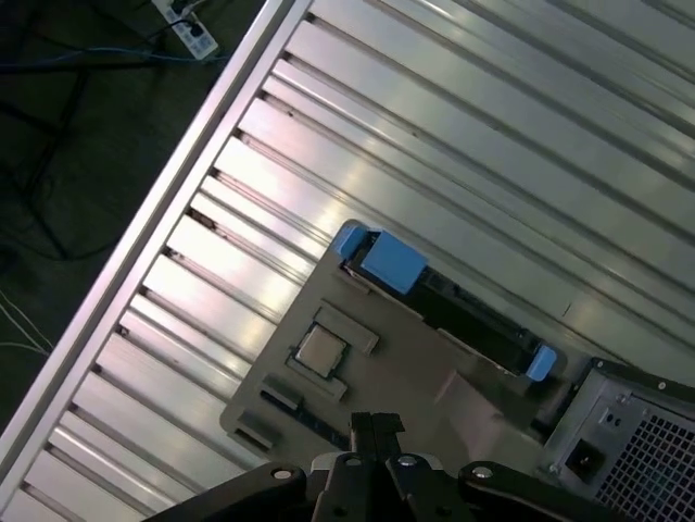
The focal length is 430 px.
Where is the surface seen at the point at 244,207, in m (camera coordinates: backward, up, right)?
(-0.371, 0.052, -0.087)

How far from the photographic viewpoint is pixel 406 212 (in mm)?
365

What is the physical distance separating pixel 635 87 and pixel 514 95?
0.335 feet

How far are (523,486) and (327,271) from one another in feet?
0.865

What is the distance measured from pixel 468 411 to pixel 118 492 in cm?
30.9

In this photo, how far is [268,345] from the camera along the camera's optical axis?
0.359 meters

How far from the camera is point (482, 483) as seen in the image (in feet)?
0.354

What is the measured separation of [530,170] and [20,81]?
1.481m

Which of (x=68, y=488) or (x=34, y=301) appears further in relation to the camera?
(x=34, y=301)

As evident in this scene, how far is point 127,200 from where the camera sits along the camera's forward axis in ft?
4.047

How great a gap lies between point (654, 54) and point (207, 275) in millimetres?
423

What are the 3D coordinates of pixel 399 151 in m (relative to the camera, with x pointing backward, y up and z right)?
(-0.368, 0.099, 0.045)

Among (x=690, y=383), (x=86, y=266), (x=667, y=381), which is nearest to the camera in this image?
(x=667, y=381)

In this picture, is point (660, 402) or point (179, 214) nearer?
point (660, 402)

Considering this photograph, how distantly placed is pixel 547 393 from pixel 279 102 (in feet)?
1.059

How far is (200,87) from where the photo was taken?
1233mm

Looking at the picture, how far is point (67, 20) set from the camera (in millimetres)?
1234

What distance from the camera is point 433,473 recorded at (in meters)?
0.111

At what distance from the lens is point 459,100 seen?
1.203 ft

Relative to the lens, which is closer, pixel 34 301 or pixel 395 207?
pixel 395 207

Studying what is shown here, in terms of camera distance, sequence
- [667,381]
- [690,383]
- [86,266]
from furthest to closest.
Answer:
[86,266], [690,383], [667,381]

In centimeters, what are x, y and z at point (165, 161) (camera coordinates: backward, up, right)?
(-123.1, 30.4, -51.8)

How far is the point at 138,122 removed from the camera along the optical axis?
1.237m
